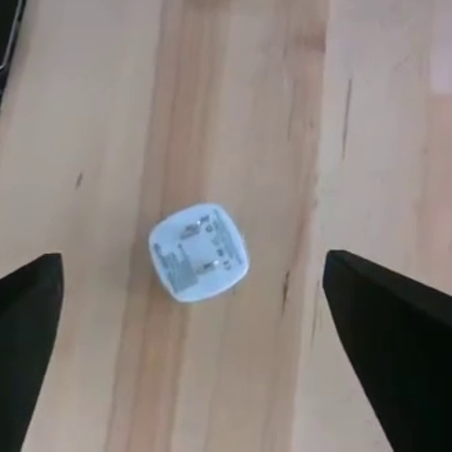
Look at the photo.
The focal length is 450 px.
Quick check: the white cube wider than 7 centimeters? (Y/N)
N
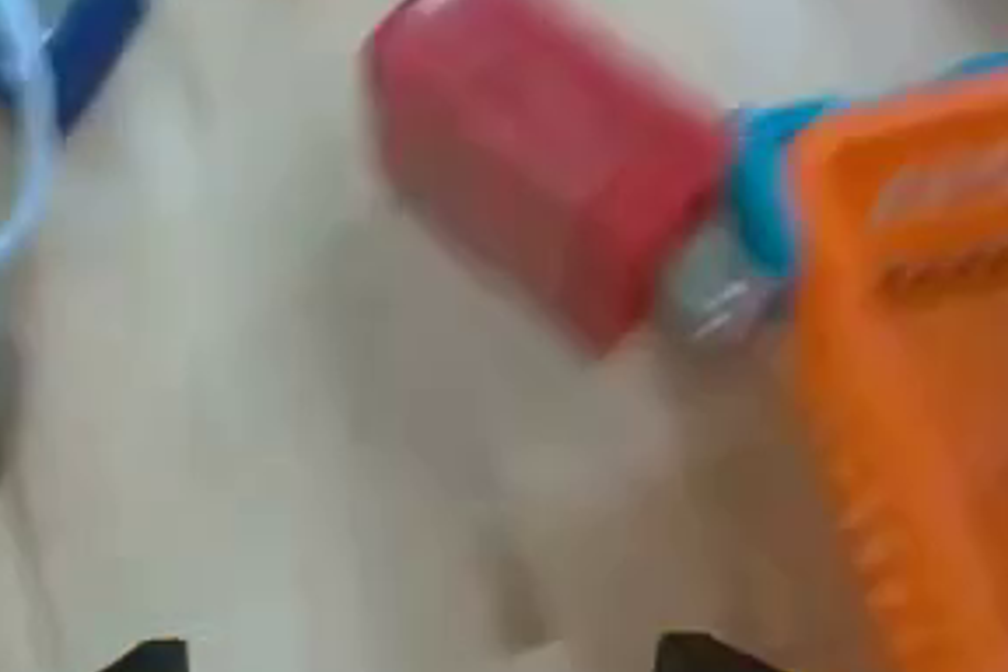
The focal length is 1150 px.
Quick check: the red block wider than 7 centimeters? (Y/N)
N
